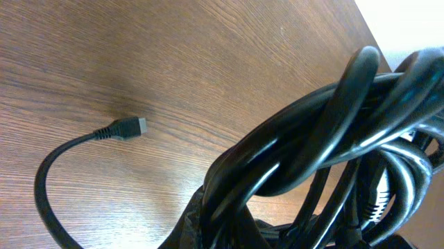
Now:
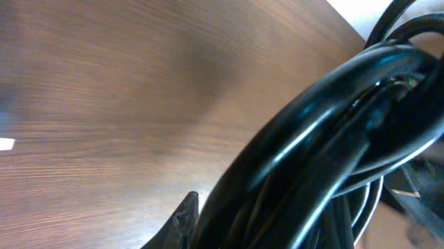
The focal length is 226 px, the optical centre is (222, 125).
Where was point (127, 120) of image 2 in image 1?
[101, 83]
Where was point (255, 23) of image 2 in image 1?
[281, 18]
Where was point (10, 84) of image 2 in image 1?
out of view
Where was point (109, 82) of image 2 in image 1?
[90, 32]
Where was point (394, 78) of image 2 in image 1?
moved
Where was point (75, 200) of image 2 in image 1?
[9, 159]
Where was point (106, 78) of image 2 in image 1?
[87, 26]
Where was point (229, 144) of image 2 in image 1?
[218, 142]
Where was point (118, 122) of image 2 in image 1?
[90, 81]
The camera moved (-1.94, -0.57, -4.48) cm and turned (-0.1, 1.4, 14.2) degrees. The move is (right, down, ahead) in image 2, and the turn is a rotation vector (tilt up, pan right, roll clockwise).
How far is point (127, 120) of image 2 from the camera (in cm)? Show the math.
In image 1: (101, 83)
Lens distortion: small
Without the rotation = (101, 83) rotated by (0.1, -1.4, -14.2) degrees = (87, 114)
Disparity in x = 87 - 127 = -40 px
Pixels from centre = 87 - 222 = -135 px
Depth = (focal length * move right - pixels from centre * move ahead) / disparity = (226 * (-1.94) - (-135) * (-4.48)) / (-40) = (-438.44 - 604.8) / (-40) = -1043.24 / (-40) = 26.1 cm
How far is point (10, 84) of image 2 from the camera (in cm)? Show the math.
In image 1: out of view, so can't triangulate
Estimated depth ≈ 19.4 cm
